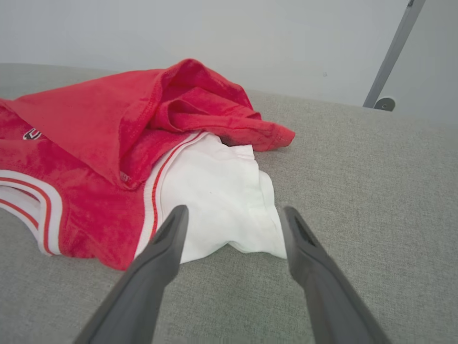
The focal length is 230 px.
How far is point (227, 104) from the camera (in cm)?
25.1
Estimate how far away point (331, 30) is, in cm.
44.5
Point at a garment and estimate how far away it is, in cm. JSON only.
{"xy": [80, 195], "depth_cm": 20.9}
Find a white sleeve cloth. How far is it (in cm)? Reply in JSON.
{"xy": [214, 182], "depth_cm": 20.2}
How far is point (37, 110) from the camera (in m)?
0.26
